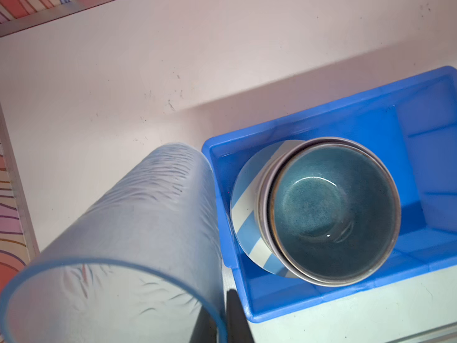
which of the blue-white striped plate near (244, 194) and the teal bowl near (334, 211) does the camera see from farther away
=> The blue-white striped plate lies farther out.
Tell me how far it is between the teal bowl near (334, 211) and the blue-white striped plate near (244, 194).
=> Somewhere around 127 mm.
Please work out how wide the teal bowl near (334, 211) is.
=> It's about 145 mm across.
